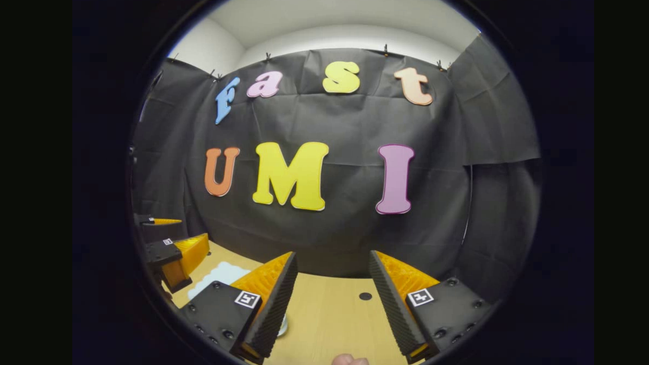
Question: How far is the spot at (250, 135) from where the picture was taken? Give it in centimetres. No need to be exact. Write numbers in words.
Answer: Eighty-seven centimetres

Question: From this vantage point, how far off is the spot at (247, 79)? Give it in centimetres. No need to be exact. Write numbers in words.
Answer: Ninety-one centimetres

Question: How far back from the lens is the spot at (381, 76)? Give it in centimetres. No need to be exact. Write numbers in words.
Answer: Seventy-five centimetres

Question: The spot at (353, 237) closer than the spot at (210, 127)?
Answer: Yes

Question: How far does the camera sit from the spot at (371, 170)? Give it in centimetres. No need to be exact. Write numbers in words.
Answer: Seventy-four centimetres

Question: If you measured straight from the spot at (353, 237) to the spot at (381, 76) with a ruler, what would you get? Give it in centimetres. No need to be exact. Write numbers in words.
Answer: Ninety-three centimetres

